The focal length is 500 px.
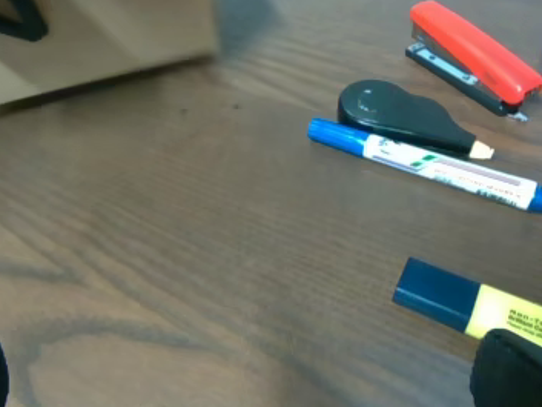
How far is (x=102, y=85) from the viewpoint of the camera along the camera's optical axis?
15.09 inches

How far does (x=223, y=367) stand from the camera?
0.758 feet

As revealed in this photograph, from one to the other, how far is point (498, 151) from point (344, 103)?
0.314ft

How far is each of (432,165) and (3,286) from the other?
24.9cm

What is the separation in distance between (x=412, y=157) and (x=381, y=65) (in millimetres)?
113

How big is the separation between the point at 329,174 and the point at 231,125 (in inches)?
3.19

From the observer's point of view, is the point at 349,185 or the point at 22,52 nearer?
the point at 349,185

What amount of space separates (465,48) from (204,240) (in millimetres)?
207

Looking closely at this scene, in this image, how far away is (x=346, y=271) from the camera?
0.855 feet

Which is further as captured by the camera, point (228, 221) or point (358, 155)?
point (358, 155)

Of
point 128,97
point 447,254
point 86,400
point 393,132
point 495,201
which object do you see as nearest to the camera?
point 86,400

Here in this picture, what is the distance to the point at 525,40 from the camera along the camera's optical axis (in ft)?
1.25

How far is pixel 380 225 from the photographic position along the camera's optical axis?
0.914ft

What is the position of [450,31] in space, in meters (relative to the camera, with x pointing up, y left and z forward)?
(0.114, -0.118, 0.334)

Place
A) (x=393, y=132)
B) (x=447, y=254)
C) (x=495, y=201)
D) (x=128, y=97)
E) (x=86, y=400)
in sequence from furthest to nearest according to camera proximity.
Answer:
1. (x=128, y=97)
2. (x=393, y=132)
3. (x=495, y=201)
4. (x=447, y=254)
5. (x=86, y=400)

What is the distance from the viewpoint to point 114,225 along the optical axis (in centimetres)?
29.0

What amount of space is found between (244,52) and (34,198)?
198 mm

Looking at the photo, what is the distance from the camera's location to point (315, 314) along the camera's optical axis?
0.807 ft

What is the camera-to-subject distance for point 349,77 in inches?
14.48

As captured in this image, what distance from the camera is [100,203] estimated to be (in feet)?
0.99

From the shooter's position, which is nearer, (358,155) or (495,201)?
(495,201)

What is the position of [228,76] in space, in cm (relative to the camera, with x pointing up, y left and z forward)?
(9.8, 3.3, 37.9)

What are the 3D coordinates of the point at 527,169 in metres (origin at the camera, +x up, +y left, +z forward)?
(0.020, -0.148, 0.298)
